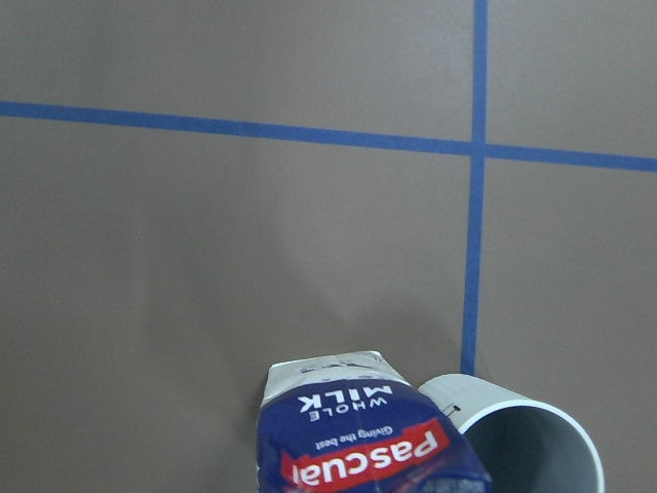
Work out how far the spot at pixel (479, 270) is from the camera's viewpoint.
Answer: The spot at pixel (479, 270) sits about 327 mm away.
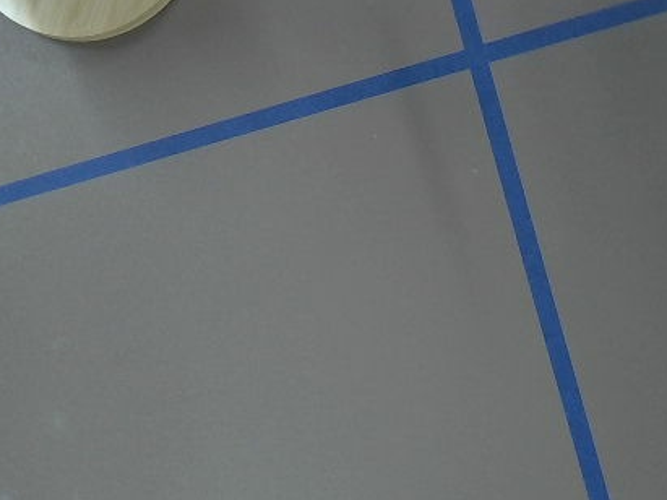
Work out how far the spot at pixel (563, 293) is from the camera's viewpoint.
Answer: The spot at pixel (563, 293) sits about 372 mm away.
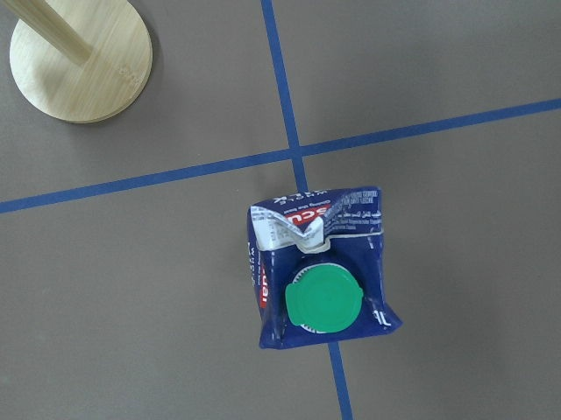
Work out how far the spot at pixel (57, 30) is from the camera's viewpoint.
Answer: The spot at pixel (57, 30) sits about 312 mm away.
